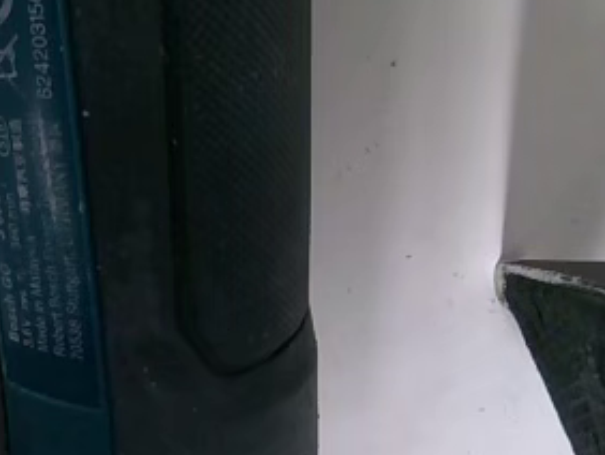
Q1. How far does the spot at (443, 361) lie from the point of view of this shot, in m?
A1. 0.112 meters

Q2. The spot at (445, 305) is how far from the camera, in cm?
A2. 10.9 centimeters

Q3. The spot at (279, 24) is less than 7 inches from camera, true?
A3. yes

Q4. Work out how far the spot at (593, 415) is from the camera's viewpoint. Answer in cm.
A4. 9.3 centimeters

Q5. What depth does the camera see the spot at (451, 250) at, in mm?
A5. 107 millimeters

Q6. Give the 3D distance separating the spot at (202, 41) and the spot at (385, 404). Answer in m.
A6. 0.062 meters

